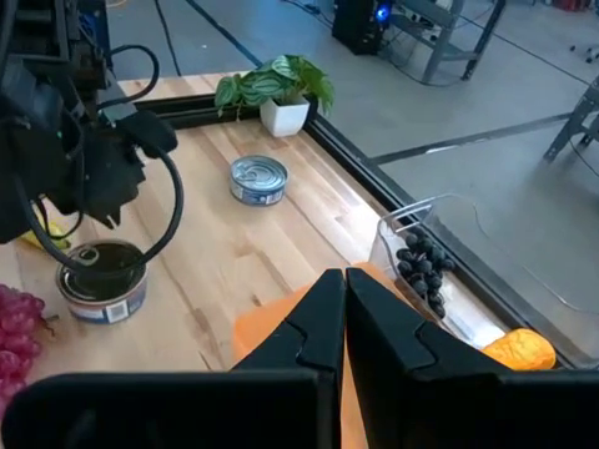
Question: Estimate depth: the surface at (432, 70). Measure in metres. Number only.
Answer: 3.30

Question: Is it the surface at (403, 167) or the surface at (160, 49) that's closer to the camera?
Answer: surface at (403, 167)

Question: how far away is the surface at (96, 202) from the camera in this shot
Measure in metres. Number only.
Answer: 0.35

